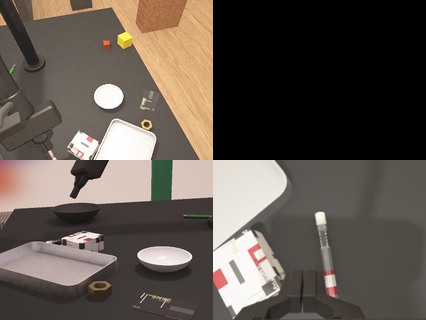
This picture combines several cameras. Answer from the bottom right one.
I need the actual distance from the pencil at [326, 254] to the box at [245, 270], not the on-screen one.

88 mm

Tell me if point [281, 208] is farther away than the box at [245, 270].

yes

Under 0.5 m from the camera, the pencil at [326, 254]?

yes

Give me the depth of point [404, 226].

261 mm

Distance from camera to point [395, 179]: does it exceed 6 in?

yes

